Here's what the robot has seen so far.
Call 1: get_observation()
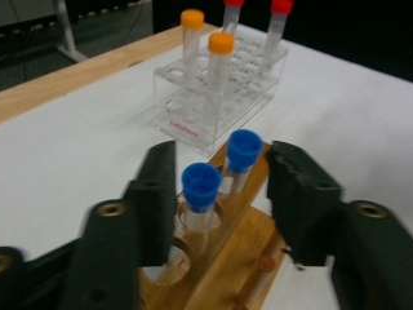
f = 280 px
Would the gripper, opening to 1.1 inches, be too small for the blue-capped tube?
no
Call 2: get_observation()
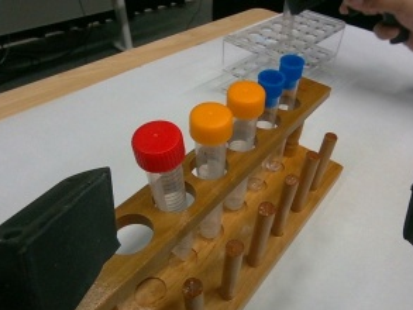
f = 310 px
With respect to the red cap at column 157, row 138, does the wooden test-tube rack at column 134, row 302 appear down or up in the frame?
down
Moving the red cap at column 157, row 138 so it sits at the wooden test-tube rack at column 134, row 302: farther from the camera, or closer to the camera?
farther
